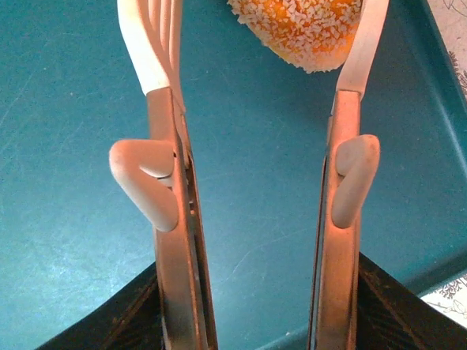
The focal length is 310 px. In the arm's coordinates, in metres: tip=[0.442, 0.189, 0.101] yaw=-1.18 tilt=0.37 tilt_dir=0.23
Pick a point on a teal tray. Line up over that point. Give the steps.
Teal tray: pixel (76, 242)
Going straight down, the gripper lands at: (250, 204)
Offset right in the image ≈ -0.101 m
Offset up in the image ≈ -0.020 m
Image right, in the arm's axes = (cos(yaw), sin(yaw)) = (cos(-1.18), sin(-1.18)) = (0.381, -0.925)
Image up, in the arm's axes = (-sin(yaw), cos(yaw)) = (0.925, 0.381)
Move = offset right · image right + offset up · image up = -0.101 · (0.381, -0.925) + (-0.020) · (0.925, 0.381) = (-0.057, 0.086) m
New position = tip + move = (0.442, 0.189) + (-0.057, 0.086) = (0.385, 0.275) m
Distance to move = √((-0.057)² + 0.086²) = 0.103 m
Lined up to begin with (within 0.02 m)? 0.103 ≥ 0.02, so no
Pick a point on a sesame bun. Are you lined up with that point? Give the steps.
Sesame bun: pixel (308, 25)
Going straight down, the gripper lands at: (250, 204)
Offset right in the image ≈ 0.023 m
Offset up in the image ≈ 0.084 m
Image right, in the arm's axes = (cos(yaw), sin(yaw)) = (cos(-1.18), sin(-1.18)) = (0.381, -0.925)
Image up, in the arm's axes = (-sin(yaw), cos(yaw)) = (0.925, 0.381)
Move = offset right · image right + offset up · image up = 0.023 · (0.381, -0.925) + 0.084 · (0.925, 0.381) = (0.086, 0.011) m
New position = tip + move = (0.442, 0.189) + (0.086, 0.011) = (0.528, 0.200) m
Distance to move = √(0.086² + 0.011²) = 0.087 m
Lined up (within 0.02 m)? 0.087 ≥ 0.02, so no
